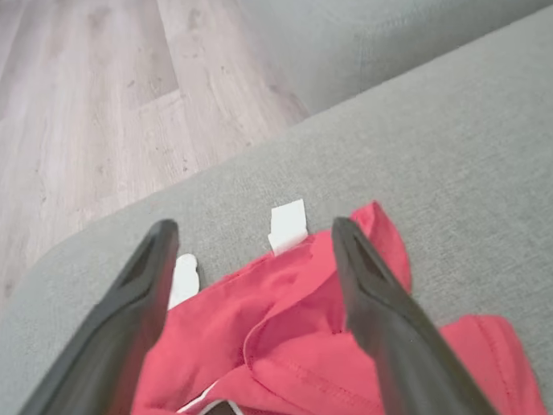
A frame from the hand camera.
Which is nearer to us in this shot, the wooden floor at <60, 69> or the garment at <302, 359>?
The garment is nearer.
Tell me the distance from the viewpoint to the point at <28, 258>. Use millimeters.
Approximately 886 millimeters.
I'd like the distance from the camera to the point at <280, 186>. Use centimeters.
About 31.5 centimeters from the camera.
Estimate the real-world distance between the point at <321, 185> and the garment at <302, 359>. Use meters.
Around 0.140 meters.
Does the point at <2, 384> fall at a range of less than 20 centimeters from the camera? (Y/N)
N.
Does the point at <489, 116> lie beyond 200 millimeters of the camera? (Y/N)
Y.
